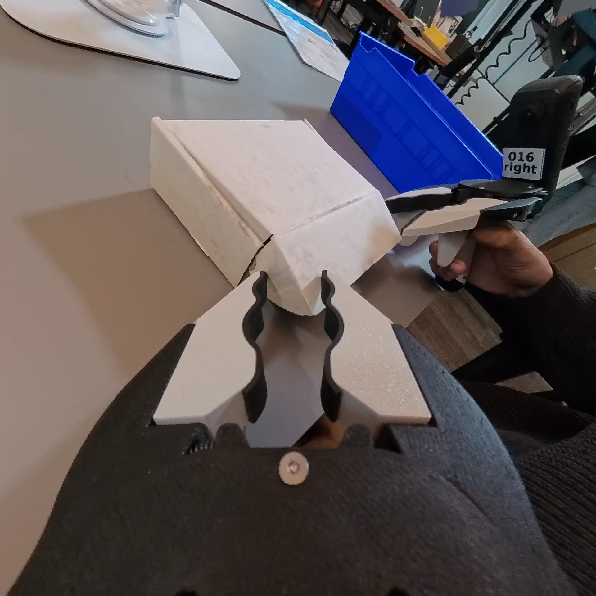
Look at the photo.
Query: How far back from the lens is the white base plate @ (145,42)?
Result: 10.6 inches
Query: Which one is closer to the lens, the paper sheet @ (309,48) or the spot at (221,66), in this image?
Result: The spot at (221,66)
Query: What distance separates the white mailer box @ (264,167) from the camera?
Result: 6.7 inches
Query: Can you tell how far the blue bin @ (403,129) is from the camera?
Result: 14.6 inches
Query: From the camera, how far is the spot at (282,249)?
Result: 5.5 inches
